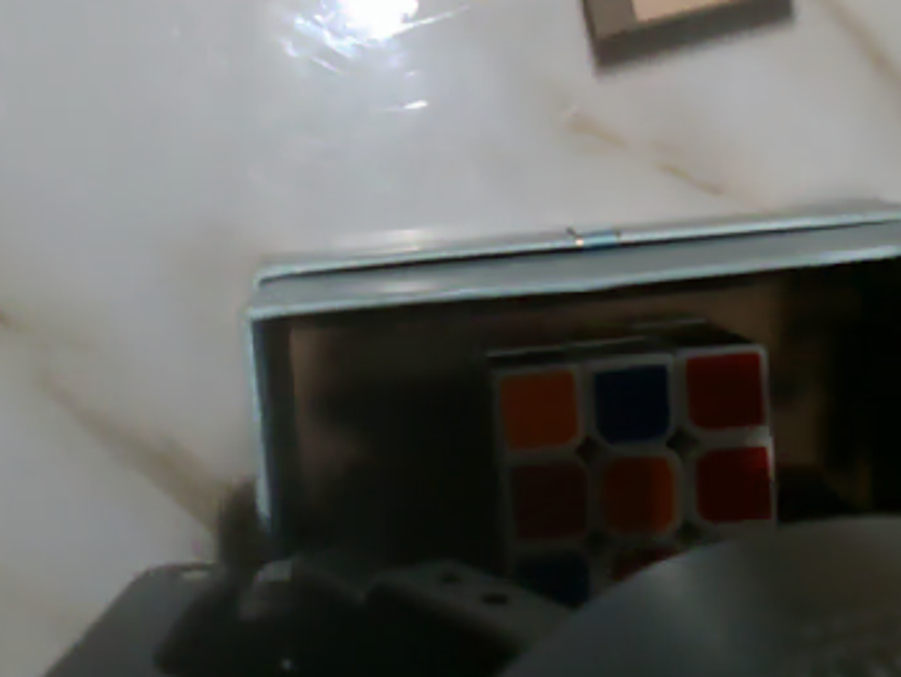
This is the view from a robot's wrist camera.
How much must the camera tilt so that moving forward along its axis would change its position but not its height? about 80 degrees
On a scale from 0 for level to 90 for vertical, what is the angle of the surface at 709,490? about 1 degree
